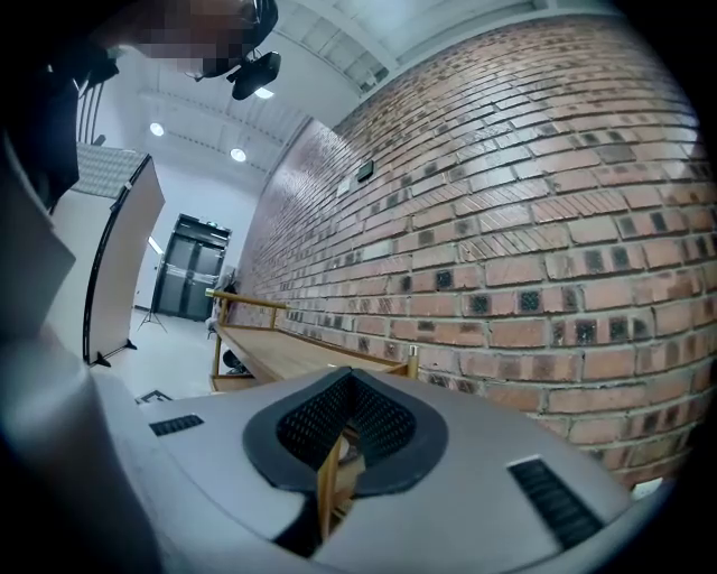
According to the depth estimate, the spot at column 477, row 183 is 0.33 metres from the camera.
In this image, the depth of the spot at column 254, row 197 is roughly 5.24 metres.
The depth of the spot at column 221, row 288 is 2.98 metres.
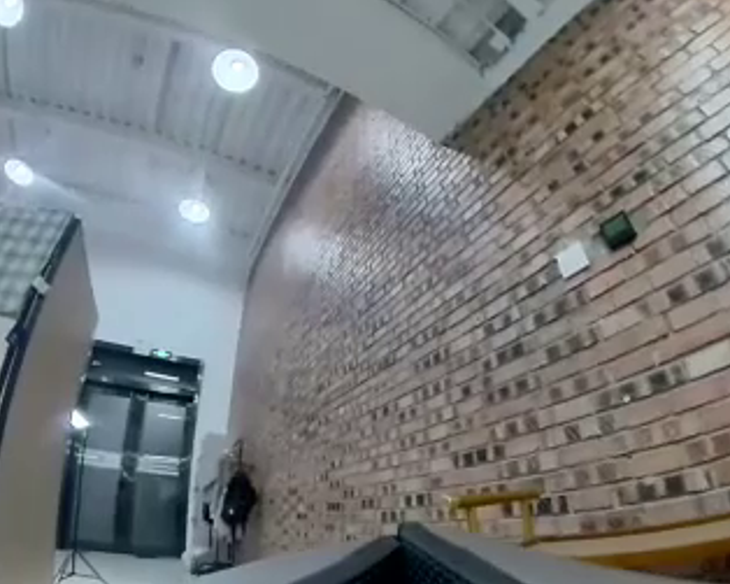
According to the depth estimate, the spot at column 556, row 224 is 1.05 metres from the camera.
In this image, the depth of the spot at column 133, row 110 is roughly 4.68 metres.
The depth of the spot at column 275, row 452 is 2.79 metres.
